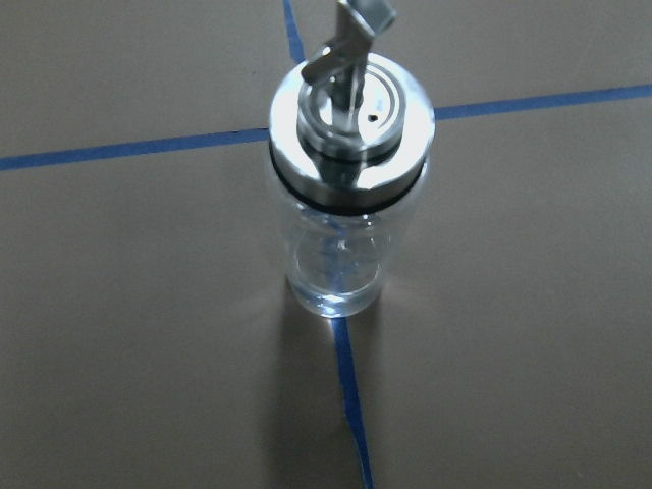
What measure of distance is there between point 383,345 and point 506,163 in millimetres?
156

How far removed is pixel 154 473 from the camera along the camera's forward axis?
258mm

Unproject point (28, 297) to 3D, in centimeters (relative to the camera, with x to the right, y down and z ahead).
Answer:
(-18.2, 3.4, 28.6)

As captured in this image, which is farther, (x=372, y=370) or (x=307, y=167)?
(x=372, y=370)

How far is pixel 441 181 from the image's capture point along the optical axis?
323 mm

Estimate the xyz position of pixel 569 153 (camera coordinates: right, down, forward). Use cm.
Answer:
(17.2, -6.4, 33.4)

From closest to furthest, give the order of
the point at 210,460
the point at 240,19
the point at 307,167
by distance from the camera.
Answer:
1. the point at 307,167
2. the point at 210,460
3. the point at 240,19

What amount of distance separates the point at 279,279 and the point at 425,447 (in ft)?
0.43

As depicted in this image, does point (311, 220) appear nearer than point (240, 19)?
Yes

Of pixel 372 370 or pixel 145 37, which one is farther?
pixel 145 37

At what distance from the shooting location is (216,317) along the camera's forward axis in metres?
0.29

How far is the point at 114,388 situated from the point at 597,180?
0.34 metres

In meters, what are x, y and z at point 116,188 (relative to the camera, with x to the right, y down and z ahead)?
(-0.140, -0.036, 0.312)

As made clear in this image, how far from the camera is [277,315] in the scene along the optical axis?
289 mm

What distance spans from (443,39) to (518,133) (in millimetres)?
95

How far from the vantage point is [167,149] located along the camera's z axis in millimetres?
323

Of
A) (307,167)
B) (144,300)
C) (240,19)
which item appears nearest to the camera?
(307,167)

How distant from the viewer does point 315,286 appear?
0.24 m

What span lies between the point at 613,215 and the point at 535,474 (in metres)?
0.18

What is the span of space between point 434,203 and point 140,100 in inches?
8.63

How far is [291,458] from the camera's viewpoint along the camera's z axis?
0.862 ft

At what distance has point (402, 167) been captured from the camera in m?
0.15

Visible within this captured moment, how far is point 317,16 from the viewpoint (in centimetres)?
36.5
